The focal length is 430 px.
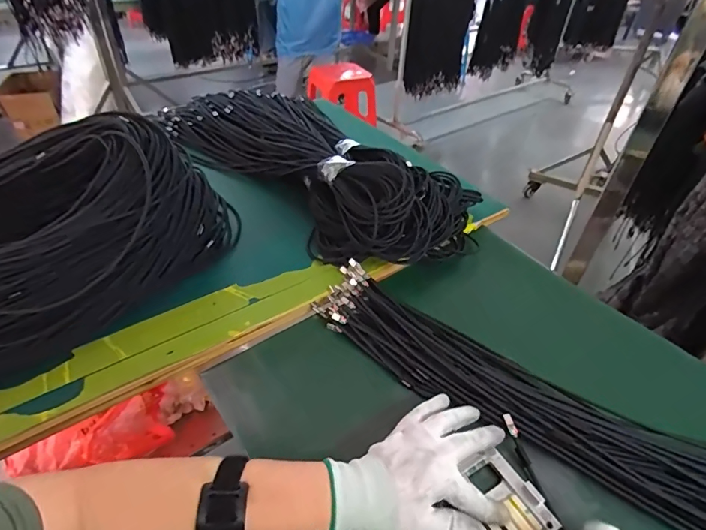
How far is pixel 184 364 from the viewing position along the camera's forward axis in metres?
0.488

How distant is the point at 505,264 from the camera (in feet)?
2.154

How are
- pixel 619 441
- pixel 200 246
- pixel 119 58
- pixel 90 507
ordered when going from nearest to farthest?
1. pixel 90 507
2. pixel 619 441
3. pixel 200 246
4. pixel 119 58

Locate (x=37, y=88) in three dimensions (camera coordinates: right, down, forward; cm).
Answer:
(-154.7, -86.8, 209.7)

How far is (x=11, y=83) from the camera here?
2.045 meters

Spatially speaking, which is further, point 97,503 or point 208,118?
point 208,118

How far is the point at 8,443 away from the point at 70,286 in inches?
6.19

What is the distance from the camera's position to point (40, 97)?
211.2cm

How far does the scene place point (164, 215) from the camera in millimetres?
497

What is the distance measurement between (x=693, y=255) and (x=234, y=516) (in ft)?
2.869

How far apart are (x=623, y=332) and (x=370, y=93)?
1.913 m

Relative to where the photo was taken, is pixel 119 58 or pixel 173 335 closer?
pixel 173 335

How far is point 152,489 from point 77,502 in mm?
49

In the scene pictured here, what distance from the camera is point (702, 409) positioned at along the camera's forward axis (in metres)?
0.558

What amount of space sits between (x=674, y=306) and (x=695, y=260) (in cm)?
11.9

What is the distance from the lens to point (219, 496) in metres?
0.328

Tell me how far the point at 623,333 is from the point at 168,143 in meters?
0.663

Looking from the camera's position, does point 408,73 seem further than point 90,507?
Yes

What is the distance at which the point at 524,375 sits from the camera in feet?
1.644

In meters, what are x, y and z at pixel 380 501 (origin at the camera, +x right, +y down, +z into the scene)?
(0.022, 0.190, 0.343)

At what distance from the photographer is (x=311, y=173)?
2.137 feet

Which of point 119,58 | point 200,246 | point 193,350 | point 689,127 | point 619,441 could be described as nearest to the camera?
point 619,441

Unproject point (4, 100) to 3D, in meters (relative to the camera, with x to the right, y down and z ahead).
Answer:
(-1.712, -0.806, 2.101)
